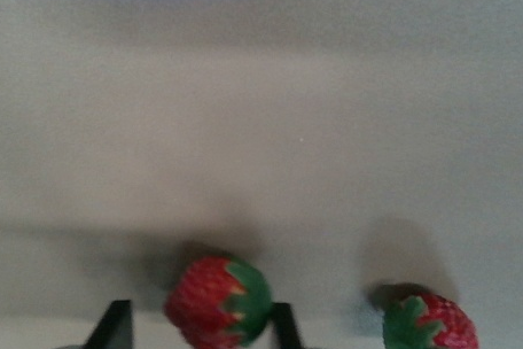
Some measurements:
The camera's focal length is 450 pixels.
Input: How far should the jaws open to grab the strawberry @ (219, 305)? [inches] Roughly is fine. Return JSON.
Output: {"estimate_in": 1}
